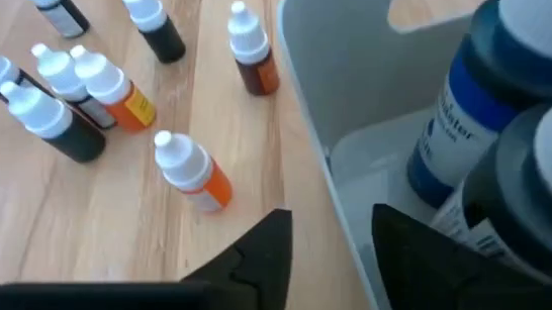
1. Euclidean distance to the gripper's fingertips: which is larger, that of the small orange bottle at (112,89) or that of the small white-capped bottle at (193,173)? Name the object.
the small orange bottle
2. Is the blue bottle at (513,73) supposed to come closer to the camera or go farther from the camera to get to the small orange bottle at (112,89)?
farther
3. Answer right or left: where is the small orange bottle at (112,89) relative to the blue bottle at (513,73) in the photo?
left
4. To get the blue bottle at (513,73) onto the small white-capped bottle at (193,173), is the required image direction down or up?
down
